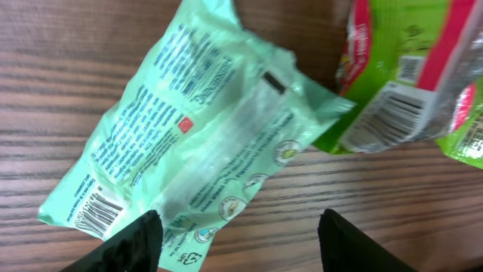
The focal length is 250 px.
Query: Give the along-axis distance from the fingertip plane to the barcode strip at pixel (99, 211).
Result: 1.7 centimetres ahead.
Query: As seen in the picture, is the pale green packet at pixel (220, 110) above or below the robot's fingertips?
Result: In the picture, the pale green packet at pixel (220, 110) is above the robot's fingertips.
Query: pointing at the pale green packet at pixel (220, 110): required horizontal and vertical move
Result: The offset is 0.8 centimetres to the left and 3.8 centimetres up.
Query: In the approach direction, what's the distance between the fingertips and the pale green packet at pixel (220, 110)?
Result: About 2.2 centimetres along the axis.
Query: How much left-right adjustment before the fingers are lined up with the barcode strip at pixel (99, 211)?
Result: It's 6.7 centimetres to the left.
